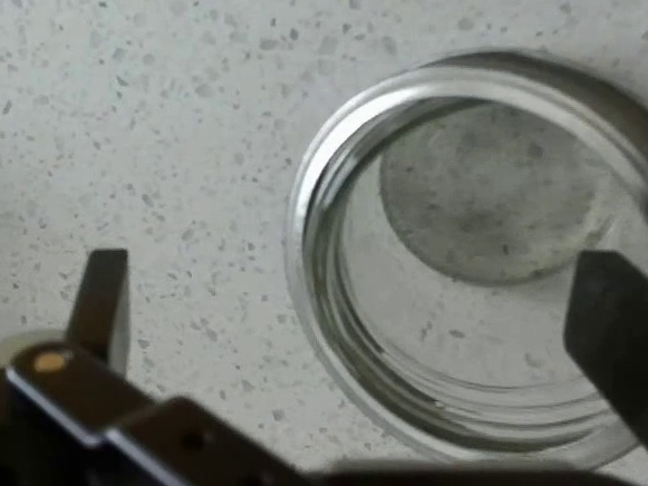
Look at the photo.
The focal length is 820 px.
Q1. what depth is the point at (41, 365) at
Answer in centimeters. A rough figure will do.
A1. 11

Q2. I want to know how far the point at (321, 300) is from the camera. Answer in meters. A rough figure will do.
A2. 0.24

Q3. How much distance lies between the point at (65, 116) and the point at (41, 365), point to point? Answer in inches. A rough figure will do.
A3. 6

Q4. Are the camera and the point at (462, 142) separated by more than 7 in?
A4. yes

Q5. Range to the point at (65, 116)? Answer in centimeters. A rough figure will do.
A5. 24

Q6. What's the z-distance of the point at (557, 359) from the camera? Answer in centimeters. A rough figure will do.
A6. 26

